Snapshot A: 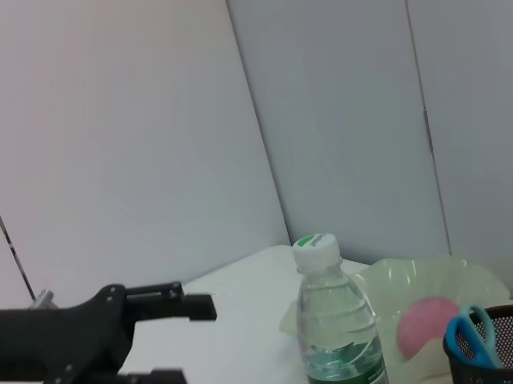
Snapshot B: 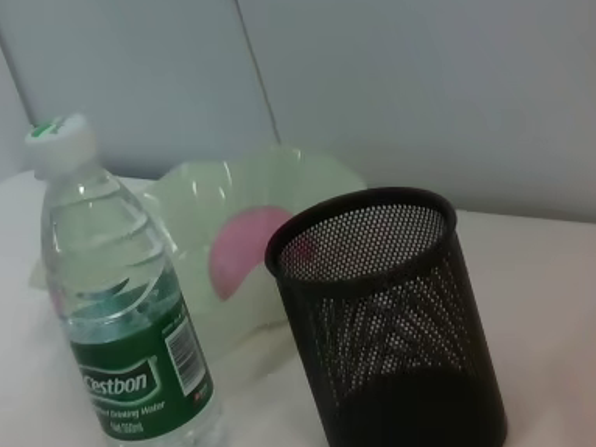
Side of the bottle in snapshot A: right.
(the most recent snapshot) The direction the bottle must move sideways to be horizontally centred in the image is right.
